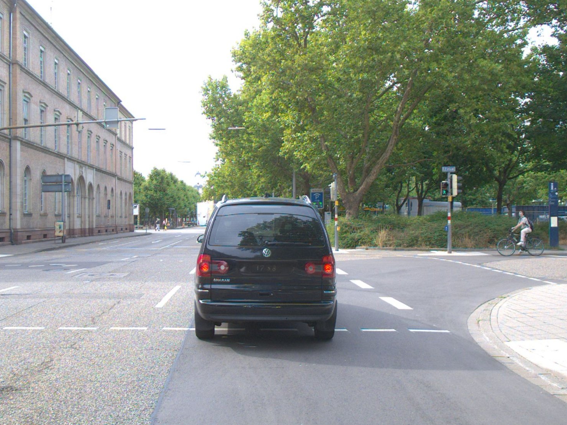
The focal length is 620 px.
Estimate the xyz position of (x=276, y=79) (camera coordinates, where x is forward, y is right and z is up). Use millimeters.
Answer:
(29793, -329, 6039)

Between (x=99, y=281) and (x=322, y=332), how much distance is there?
805cm

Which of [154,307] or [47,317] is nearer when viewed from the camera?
[47,317]

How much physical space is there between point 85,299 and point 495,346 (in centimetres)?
711

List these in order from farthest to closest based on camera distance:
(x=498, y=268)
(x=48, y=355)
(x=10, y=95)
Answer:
(x=10, y=95) → (x=498, y=268) → (x=48, y=355)

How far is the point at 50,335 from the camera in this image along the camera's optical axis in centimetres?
777

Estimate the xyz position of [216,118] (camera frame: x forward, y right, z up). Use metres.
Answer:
(50.97, -5.54, 7.33)

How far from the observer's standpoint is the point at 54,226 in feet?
140

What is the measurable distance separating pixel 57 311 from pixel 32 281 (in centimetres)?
528

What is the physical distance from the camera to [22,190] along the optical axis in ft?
119

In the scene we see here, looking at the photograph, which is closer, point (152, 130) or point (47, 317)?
point (47, 317)

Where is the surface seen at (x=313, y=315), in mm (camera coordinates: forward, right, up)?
(6843, 327, -1075)

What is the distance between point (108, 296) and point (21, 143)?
92.1 feet

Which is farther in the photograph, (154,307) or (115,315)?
(154,307)

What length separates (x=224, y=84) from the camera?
165 feet

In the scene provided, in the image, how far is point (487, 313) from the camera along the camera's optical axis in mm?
10161

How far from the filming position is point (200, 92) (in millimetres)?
50302

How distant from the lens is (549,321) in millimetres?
9021

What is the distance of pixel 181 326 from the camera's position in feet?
27.7

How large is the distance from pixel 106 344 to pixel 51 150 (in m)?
37.7

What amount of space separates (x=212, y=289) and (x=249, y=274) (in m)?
0.45

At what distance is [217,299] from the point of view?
6744 millimetres

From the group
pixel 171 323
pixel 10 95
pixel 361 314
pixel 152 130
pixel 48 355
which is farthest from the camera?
pixel 152 130
